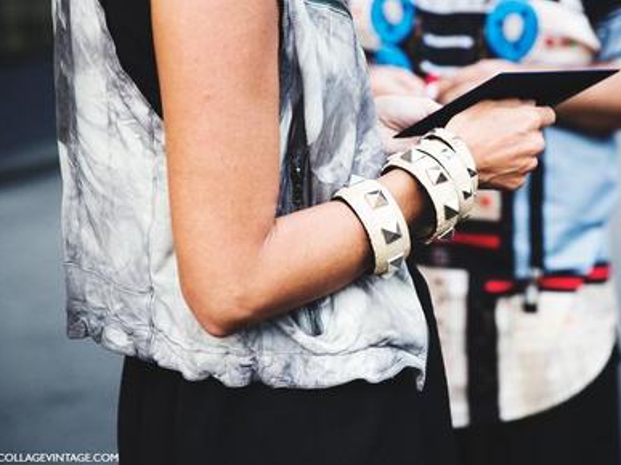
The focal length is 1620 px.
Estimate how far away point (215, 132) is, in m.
1.329
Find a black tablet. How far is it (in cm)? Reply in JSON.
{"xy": [515, 90], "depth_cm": 153.4}
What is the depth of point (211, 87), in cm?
132.1
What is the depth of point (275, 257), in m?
1.374
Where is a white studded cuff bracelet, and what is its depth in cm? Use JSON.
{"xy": [379, 223], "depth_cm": 142.3}
